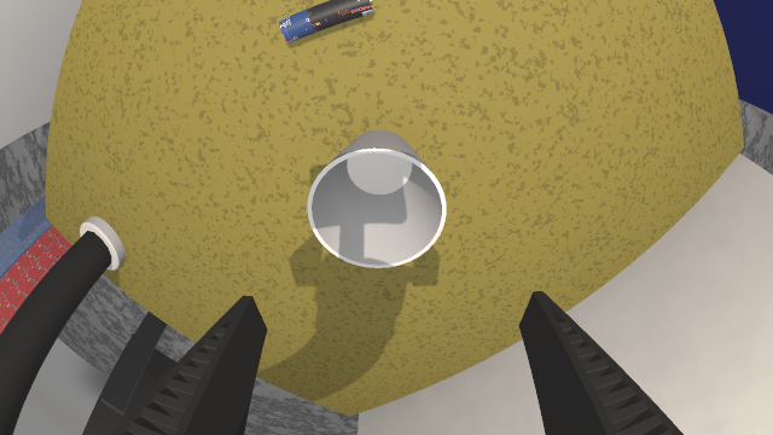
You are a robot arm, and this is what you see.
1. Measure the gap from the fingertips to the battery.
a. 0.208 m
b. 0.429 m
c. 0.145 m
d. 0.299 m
a
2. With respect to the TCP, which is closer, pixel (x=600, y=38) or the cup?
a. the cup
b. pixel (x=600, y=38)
a
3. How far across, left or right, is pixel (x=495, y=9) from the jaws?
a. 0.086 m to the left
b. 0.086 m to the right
b
